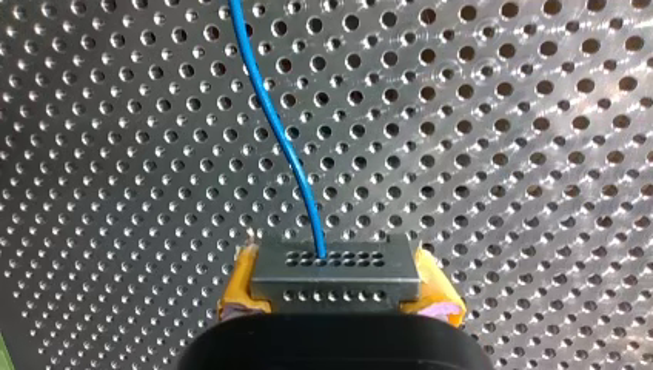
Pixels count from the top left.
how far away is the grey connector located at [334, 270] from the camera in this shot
~0.122 m
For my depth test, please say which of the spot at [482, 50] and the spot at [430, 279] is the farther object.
the spot at [482, 50]
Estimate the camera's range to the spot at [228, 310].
~0.122 m
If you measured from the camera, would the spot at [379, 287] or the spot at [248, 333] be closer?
the spot at [248, 333]
